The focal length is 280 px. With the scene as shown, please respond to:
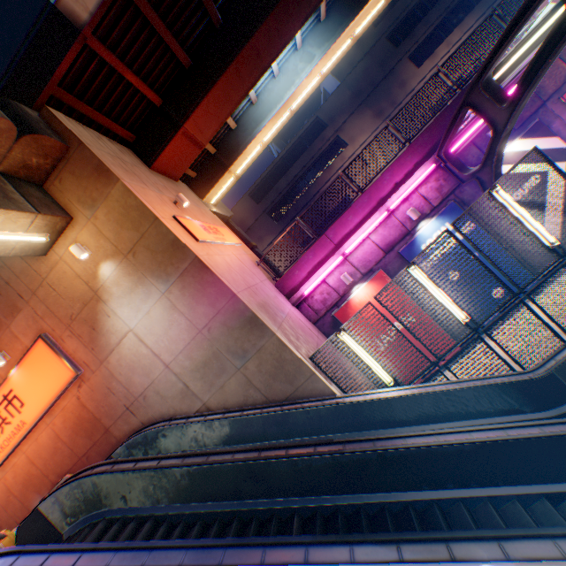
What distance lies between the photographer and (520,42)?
636 cm

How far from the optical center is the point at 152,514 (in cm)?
583

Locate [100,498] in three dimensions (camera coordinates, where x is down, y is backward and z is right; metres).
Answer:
(4.61, -6.06, -3.91)

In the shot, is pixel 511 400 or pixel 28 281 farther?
pixel 28 281

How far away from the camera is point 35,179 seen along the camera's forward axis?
7926 millimetres

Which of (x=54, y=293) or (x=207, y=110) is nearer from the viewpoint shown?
(x=54, y=293)

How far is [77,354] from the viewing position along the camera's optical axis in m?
8.64

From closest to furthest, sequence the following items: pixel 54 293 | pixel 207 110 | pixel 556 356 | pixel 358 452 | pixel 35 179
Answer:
pixel 358 452 → pixel 556 356 → pixel 35 179 → pixel 54 293 → pixel 207 110

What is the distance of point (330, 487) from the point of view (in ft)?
17.3

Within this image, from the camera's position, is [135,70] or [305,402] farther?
[135,70]

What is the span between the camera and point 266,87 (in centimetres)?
1552

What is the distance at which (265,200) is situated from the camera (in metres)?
32.1

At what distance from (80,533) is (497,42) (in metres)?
12.7

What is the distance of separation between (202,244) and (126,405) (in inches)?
213

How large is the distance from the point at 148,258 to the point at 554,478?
9723mm

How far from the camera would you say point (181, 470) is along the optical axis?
224 inches

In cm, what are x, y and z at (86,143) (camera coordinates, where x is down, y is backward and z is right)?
(-392, -797, -554)

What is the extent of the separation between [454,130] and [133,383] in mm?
11834

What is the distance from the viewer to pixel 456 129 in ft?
26.6

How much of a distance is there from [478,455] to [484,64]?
24.5ft

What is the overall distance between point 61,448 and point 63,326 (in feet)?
13.3

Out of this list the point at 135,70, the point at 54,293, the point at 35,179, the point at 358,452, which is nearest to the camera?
the point at 358,452

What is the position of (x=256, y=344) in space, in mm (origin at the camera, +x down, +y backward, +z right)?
(1687, -7770, -741)
